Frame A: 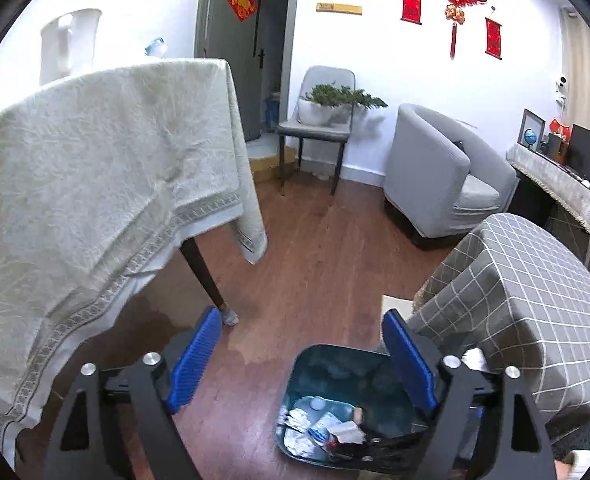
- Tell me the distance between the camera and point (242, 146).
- about 41.7cm
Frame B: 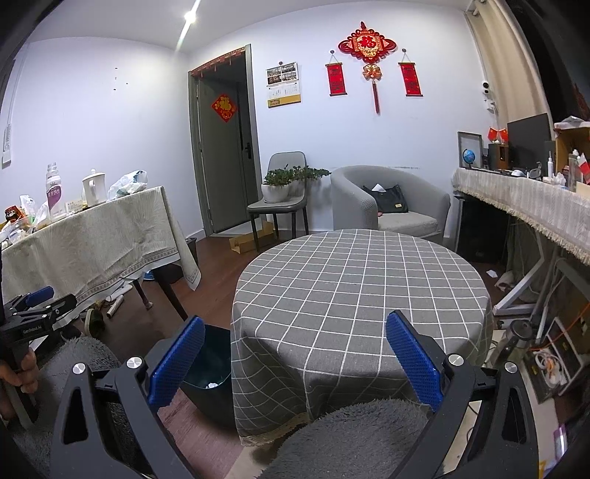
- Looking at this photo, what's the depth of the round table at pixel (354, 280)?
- about 39.1cm
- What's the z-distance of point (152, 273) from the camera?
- about 81.8cm
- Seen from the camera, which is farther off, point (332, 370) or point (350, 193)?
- point (350, 193)
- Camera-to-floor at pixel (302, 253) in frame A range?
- about 106.0cm
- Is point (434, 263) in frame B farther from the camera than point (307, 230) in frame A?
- nope
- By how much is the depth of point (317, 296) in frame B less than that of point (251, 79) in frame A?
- 178.4cm
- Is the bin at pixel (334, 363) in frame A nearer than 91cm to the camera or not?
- yep
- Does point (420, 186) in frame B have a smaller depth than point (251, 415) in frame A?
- nope
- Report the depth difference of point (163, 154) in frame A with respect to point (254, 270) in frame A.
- about -68.0cm
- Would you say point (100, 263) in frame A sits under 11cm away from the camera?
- nope
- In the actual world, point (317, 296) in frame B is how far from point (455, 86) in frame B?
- about 203.8cm
